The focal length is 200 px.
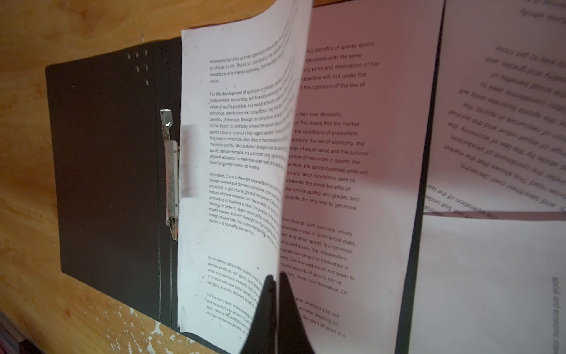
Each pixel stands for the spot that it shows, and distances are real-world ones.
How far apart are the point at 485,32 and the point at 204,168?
22.6 cm

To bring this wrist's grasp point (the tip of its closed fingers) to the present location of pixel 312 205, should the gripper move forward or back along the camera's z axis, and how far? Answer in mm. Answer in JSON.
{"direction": "forward", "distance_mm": 68}

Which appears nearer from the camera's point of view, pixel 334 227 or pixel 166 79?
pixel 334 227

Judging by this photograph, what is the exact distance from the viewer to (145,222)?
243 mm

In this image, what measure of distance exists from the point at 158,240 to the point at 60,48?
0.301 meters

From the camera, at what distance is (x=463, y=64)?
121 mm

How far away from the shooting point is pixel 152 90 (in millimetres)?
221

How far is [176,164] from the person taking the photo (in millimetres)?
210

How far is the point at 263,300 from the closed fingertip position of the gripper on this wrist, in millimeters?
20

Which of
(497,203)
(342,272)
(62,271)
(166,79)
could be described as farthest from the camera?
(62,271)

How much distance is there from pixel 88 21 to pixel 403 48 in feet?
1.208

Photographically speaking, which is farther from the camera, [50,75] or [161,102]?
[50,75]

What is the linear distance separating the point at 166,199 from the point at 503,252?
274 millimetres

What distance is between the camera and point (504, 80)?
0.115 metres

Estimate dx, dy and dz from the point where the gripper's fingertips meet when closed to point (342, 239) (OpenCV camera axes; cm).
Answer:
(5.3, 0.0, 6.1)

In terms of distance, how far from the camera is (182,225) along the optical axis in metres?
0.218

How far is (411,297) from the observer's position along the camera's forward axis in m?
0.140

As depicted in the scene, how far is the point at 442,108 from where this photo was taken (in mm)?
126

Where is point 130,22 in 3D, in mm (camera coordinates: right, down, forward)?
(-167, -160, 228)

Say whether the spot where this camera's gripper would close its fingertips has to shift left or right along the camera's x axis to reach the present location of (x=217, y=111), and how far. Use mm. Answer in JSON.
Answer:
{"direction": "left", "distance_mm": 55}

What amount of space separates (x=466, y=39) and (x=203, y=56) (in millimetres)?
201

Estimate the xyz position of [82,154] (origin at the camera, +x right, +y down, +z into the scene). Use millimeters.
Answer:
(-276, -23, 283)

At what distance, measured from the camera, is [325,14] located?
0.148 metres

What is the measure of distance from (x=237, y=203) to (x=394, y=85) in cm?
15.4

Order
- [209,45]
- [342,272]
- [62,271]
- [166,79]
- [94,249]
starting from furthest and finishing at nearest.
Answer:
1. [62,271]
2. [94,249]
3. [166,79]
4. [209,45]
5. [342,272]

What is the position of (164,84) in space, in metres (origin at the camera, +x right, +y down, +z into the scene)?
(-0.119, -0.087, 0.213)

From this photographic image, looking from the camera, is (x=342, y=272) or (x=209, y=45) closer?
(x=342, y=272)
